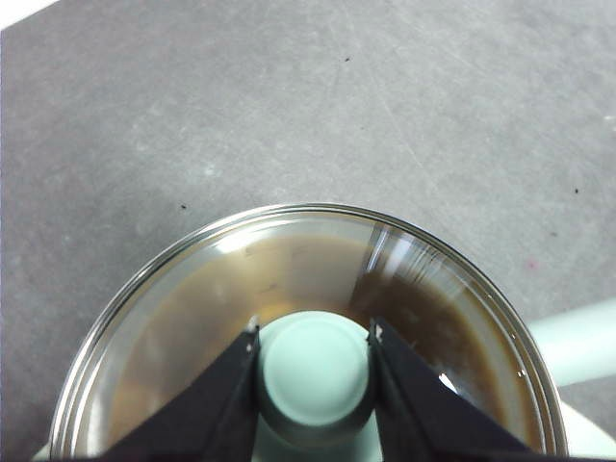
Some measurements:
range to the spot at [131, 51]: 42.8 cm
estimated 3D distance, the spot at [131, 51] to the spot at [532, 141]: 38.7 cm
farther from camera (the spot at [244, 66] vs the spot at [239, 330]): The spot at [244, 66]
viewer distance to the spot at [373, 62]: 43.7 cm
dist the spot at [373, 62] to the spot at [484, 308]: 33.9 cm
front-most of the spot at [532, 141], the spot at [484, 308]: The spot at [484, 308]
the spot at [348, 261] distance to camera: 17.6 cm
